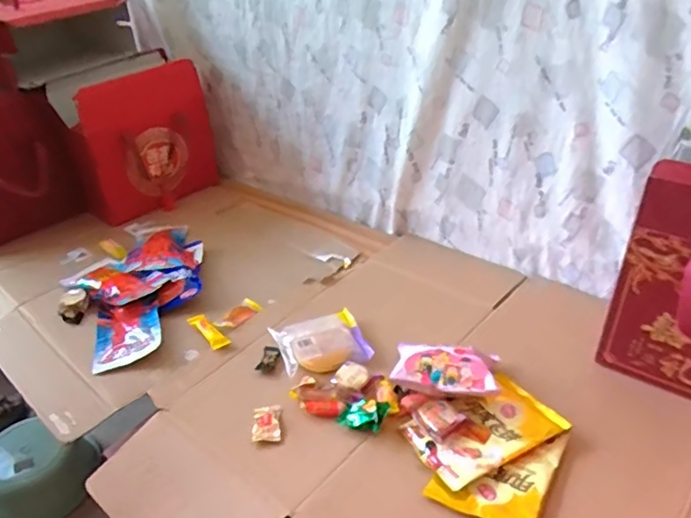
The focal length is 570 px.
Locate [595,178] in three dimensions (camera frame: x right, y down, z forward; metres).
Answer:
(0.323, -0.104, 0.765)

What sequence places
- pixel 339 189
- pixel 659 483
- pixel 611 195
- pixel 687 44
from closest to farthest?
pixel 659 483 → pixel 687 44 → pixel 611 195 → pixel 339 189

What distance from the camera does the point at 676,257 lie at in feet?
2.00

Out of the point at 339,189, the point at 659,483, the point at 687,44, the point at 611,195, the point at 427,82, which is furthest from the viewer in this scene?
the point at 339,189

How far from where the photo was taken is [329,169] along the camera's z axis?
1.05m

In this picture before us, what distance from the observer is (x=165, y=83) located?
1.10m

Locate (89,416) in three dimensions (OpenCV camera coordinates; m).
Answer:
(-0.314, 0.194, 0.674)

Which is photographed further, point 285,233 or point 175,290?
point 285,233

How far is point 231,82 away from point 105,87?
0.805 ft

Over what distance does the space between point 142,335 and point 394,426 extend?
37.0 cm

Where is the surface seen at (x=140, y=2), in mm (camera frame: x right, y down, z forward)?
(-434, -544, 1167)

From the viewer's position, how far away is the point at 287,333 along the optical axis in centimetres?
73.6

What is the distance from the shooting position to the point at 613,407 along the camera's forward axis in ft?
2.19

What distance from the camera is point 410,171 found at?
937mm

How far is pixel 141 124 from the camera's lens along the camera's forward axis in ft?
3.59

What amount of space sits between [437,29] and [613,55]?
0.754 ft

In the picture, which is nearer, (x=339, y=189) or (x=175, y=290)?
(x=175, y=290)

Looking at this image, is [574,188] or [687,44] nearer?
[687,44]

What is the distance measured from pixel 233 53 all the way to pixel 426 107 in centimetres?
46.3

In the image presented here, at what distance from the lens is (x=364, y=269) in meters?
0.93

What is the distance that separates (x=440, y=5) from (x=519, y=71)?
0.14 m

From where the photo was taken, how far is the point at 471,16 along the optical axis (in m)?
0.77

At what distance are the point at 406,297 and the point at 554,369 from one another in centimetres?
24.5
